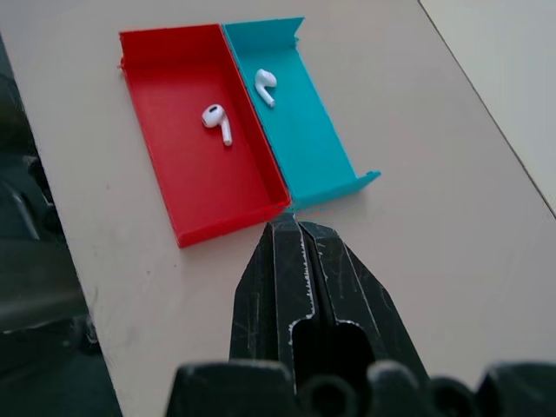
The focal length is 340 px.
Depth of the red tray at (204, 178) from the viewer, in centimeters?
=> 24.7 cm, roughly.
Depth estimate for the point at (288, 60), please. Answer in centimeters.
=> Estimated at 30.5 cm.
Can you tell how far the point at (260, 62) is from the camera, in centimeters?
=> Looks like 29.6 cm.
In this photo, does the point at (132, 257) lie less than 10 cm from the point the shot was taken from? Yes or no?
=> no
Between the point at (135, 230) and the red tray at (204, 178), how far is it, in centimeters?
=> roughly 5.9 cm
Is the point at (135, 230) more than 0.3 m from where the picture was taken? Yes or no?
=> no
